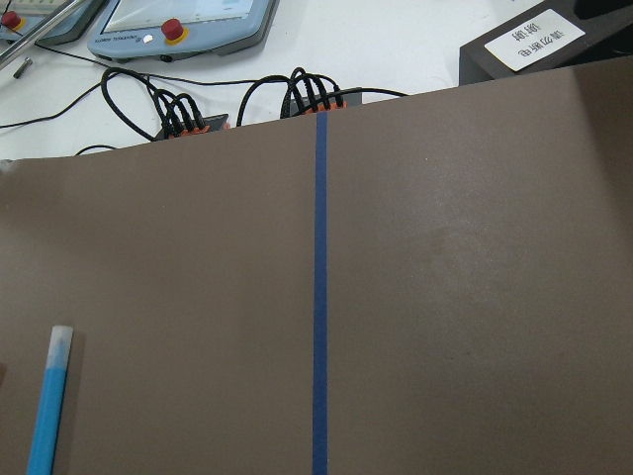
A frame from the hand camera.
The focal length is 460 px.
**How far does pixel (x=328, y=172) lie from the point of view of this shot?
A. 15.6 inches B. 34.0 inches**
A

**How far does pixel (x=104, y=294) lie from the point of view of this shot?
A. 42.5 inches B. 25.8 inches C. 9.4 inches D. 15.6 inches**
D

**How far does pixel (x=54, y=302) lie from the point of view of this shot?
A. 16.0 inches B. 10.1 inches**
A

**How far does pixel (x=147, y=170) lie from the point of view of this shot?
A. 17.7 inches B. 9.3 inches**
A

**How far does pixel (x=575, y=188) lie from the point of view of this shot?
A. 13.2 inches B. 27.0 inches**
A

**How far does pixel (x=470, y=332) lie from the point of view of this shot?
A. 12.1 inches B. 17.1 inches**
A

